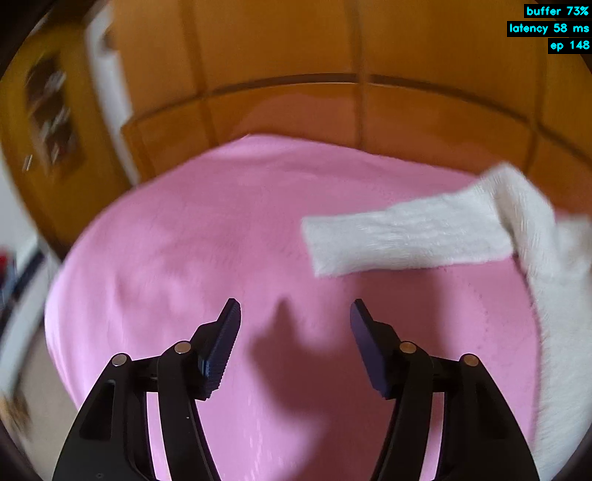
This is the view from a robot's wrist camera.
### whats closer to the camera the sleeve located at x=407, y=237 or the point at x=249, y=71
sleeve located at x=407, y=237

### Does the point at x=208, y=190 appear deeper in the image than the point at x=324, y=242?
yes

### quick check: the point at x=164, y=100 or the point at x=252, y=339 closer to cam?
point at x=252, y=339

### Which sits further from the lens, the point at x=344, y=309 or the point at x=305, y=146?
point at x=305, y=146

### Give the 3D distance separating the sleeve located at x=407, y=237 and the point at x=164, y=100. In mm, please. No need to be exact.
703

